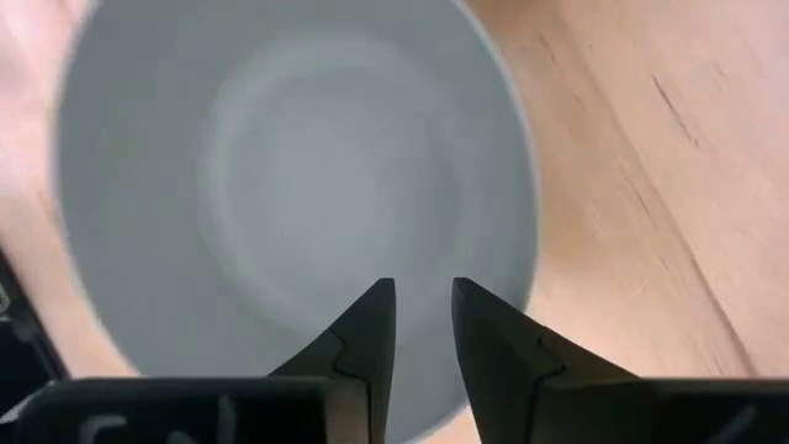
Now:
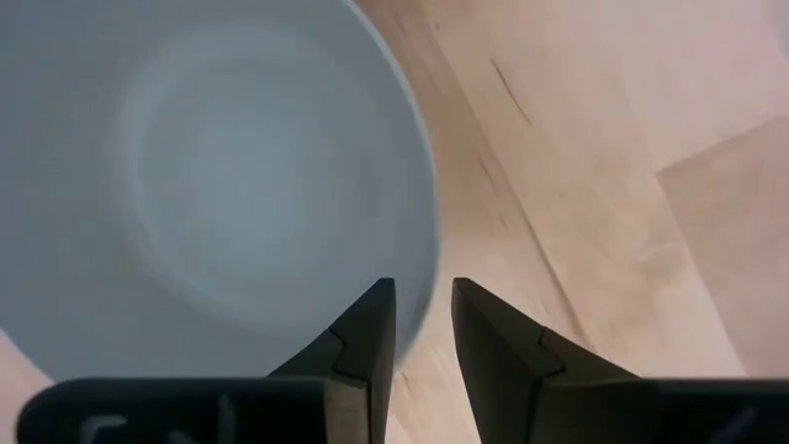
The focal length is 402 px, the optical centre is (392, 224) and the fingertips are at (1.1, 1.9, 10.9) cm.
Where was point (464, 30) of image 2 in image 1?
[621, 49]
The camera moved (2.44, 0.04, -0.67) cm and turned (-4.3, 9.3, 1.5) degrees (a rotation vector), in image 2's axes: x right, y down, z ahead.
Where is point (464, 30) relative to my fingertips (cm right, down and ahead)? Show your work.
In image 1: (621, 49)
Lens distortion: small
With the camera's turn undone = (621, 49) rotated by (4.3, -9.3, -1.5) degrees = (543, 22)
Shift in x = 543 − 464 = 79 px
Pixels from centre = 543 − 392 = 151 px
Depth = (focal length × move right − pixels from centre × move ahead) / shift = (402 × 2.44 − 151 × (-0.67)) / 79 = (980.88 − (-101.17)) / 79 = 1082.05 / 79 = 13.7 cm
Right of the camera = (x − centre x) × depth / focal length = (464 − 392) × 13.7 / 402 = 2.5 cm
Down from the camera = (y − centre y) × depth / focal length = (30 − 224) × 13.7 / 402 = -6.6 cm
From the fingertips = (right, down, depth) − fingertips = (2.5, -6.6, 13.7) − (1.1, 1.9, 10.9) = (1.4, -8.5, 2.8) cm
Would the fingertips close on that exact spot? no
